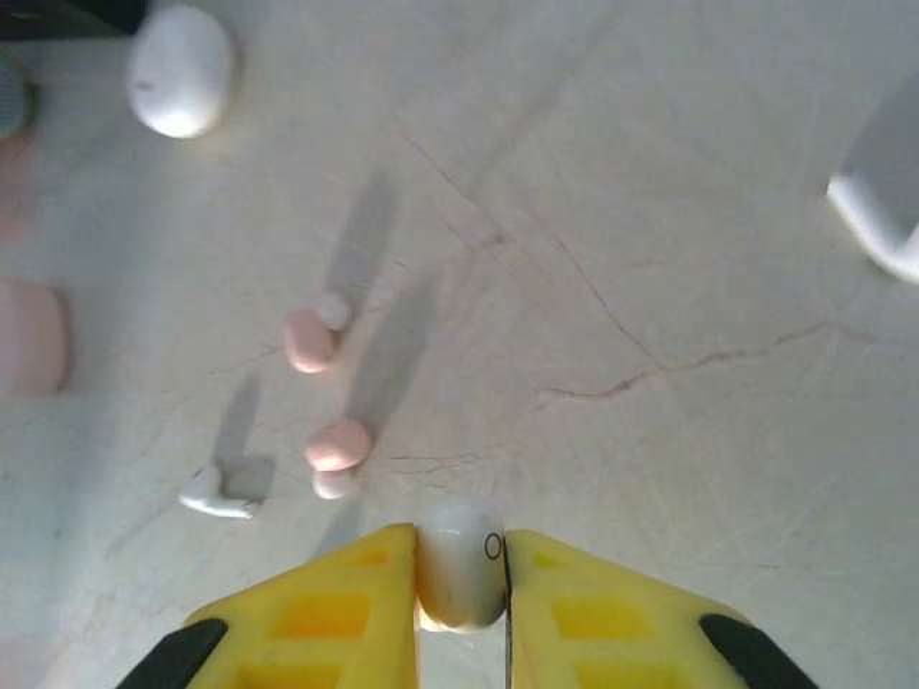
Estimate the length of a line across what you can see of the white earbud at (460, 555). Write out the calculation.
Actual span ≈ 1.9 cm
Edges: (457, 498), (464, 630)
Apparent span = √((464 − 457)² + (630 − 498)²) = 132 px
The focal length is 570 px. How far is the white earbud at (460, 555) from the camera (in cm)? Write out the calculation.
Distance = focal length × actual span ÷ apparent span = 570 × 1.9 ÷ 132 = 8.2 cm
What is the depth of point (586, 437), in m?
0.15
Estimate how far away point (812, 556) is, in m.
0.12
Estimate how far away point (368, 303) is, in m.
0.19
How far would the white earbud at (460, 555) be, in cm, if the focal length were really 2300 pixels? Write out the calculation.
Distance = focal length × actual span ÷ apparent span = 2300 × 1.9 ÷ 132 = 33.1 cm
